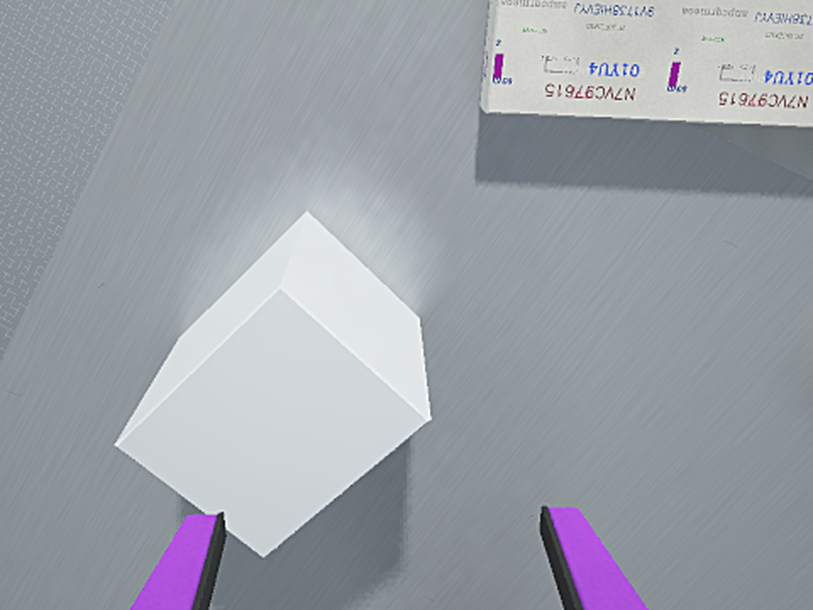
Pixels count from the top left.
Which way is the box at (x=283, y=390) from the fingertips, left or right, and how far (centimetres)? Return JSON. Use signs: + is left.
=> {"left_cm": 3.1}
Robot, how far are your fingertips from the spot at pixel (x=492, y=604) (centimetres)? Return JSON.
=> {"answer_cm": 27.8}
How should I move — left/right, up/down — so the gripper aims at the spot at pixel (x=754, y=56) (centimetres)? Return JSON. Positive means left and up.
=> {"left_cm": -13.8, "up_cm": 7.1}
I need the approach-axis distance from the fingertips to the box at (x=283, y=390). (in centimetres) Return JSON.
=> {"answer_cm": 9.5}
